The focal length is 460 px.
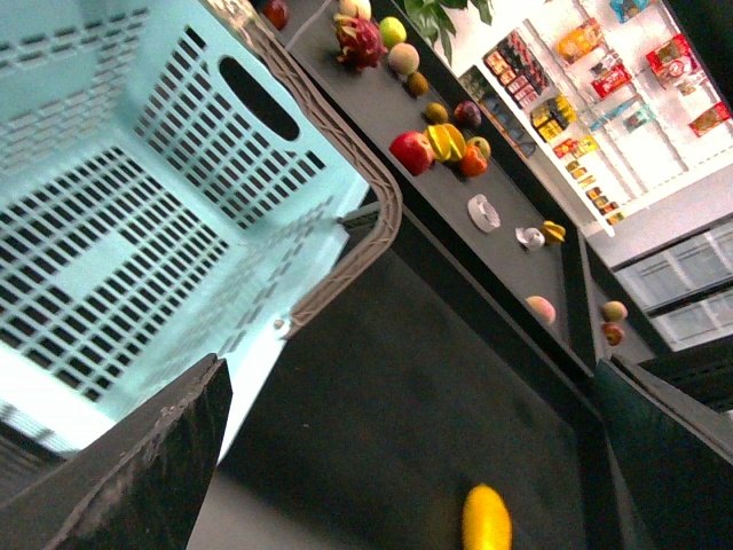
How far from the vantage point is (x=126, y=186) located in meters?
0.50

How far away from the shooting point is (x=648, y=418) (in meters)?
0.08

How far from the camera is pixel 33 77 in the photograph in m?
0.35

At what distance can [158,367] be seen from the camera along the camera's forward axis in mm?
423

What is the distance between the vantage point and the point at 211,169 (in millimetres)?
527

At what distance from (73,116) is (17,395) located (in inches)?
12.21

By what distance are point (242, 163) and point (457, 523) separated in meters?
0.55

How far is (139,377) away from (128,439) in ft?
1.29

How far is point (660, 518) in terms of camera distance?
82 millimetres

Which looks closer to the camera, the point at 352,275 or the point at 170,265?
the point at 352,275

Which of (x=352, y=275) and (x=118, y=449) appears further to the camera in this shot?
(x=352, y=275)

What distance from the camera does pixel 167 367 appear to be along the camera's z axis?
40.4cm

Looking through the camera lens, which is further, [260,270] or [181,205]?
[181,205]

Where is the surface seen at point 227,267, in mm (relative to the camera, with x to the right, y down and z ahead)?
(-165, -16, 545)

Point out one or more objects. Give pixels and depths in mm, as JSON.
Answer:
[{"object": "mango", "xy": [486, 519], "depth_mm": 619}, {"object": "basket", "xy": [126, 218], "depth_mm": 484}]

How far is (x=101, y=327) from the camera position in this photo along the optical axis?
416 mm

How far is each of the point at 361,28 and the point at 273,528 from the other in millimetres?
979

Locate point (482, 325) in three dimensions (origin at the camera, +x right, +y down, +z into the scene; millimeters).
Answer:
(230, 89, 901)
